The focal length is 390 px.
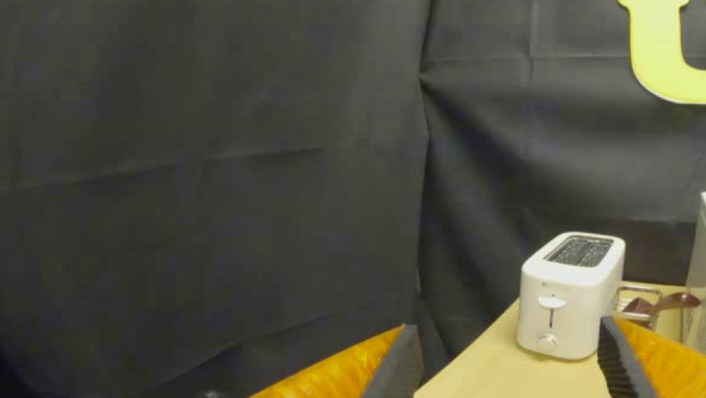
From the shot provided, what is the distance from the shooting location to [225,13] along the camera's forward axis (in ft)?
1.905

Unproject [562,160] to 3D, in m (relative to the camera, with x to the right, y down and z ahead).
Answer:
(0.462, -0.093, 0.754)

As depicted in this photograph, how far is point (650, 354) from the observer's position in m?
0.085

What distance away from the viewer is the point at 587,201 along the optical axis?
0.733 metres

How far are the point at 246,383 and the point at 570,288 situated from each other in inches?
24.95

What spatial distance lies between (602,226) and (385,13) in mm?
756

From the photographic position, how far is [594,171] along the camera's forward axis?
70.9cm

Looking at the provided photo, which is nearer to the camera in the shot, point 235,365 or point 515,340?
point 515,340

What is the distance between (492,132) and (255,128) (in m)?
0.547

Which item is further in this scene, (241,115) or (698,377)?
(241,115)

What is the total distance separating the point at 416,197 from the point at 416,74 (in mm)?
343

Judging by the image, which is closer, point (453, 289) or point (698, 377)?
point (698, 377)

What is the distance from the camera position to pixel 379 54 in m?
0.805

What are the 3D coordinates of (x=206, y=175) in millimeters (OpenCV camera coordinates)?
(-251, -36, 610)

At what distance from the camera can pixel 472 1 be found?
835 mm

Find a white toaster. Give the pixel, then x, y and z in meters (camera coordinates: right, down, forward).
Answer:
(569, 292), at (0.287, 0.158, 0.457)

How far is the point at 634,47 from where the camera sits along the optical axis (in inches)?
23.63

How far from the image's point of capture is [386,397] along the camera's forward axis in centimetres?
10.3
